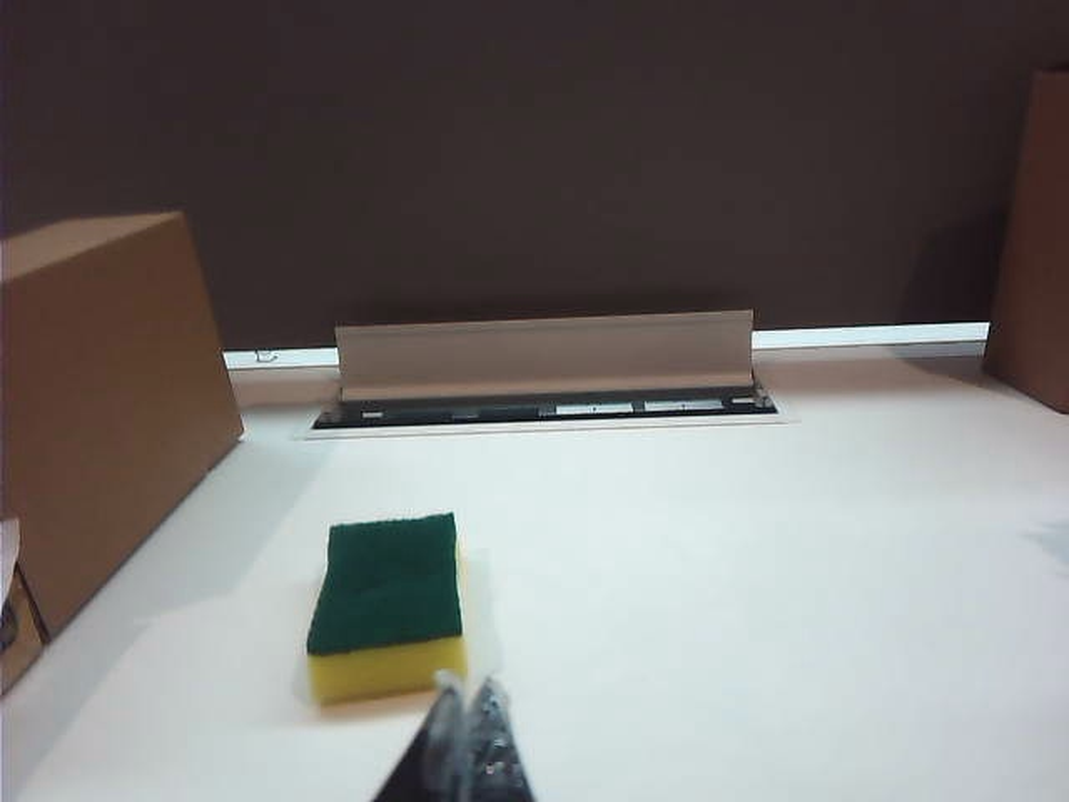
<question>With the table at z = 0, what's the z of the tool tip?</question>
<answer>Approx. 19 centimetres</answer>
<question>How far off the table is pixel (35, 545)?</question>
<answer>Approx. 5 centimetres</answer>
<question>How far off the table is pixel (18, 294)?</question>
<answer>Approx. 17 centimetres</answer>
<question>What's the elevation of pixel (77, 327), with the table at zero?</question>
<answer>Approx. 14 centimetres</answer>
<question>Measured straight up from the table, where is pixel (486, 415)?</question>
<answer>Approx. 0 centimetres</answer>
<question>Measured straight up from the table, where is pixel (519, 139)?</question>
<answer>Approx. 20 centimetres</answer>
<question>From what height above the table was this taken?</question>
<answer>Approx. 26 centimetres</answer>
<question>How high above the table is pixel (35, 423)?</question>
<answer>Approx. 11 centimetres</answer>
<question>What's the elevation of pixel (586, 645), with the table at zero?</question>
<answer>Approx. 0 centimetres</answer>
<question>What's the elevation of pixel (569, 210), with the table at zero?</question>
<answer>Approx. 14 centimetres</answer>
